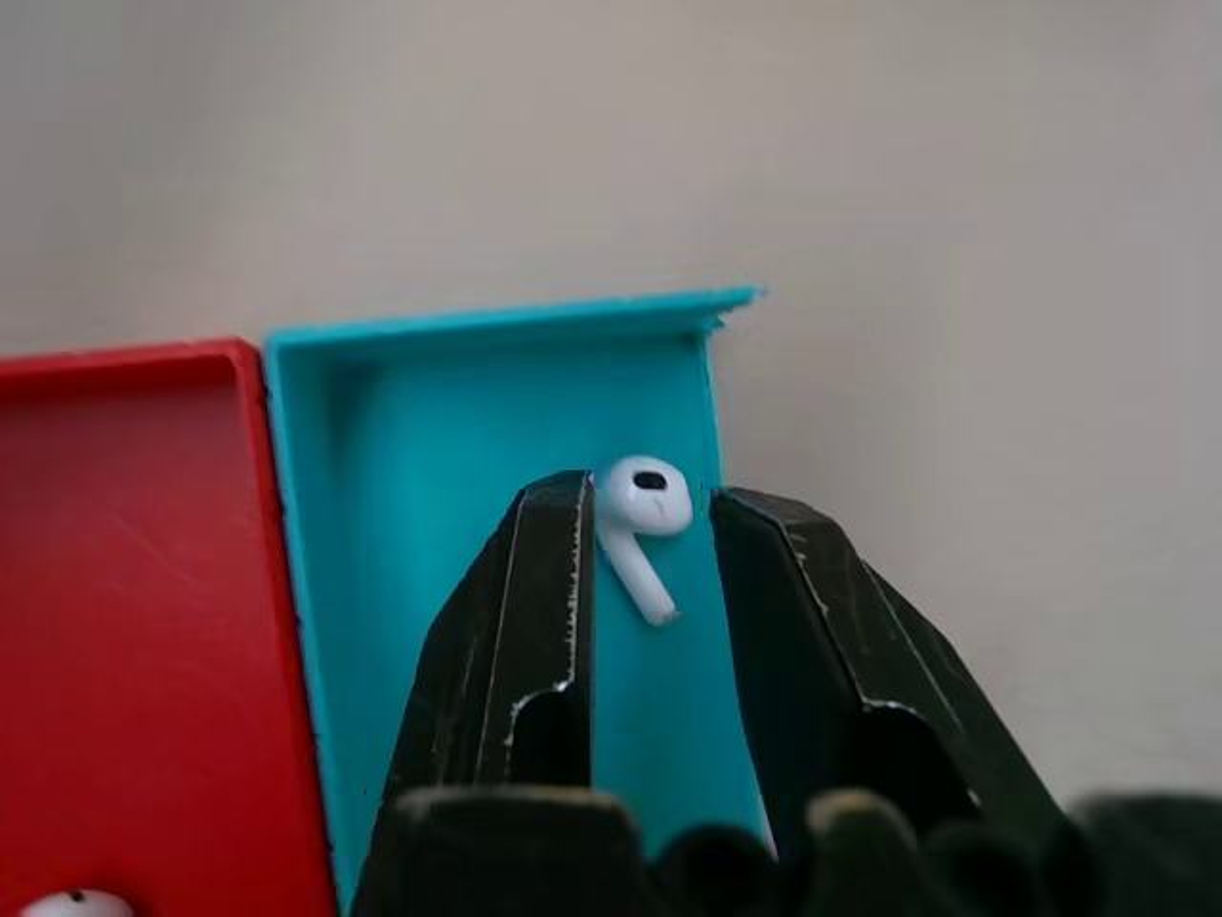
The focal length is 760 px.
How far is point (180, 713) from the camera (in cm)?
14.4
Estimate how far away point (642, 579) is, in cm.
15.1
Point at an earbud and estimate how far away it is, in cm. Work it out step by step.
Pixel: (640, 501)
Opposite edges: (640, 613), (646, 455)
Size in the image = √((646 − 640)² + (613 − 455)²) = 158 px
Real size ≈ 3.2 cm
Depth = focal length × real size / size in the image = 760 × 3.2 / 158 = 15.4 cm
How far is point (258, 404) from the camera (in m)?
0.126
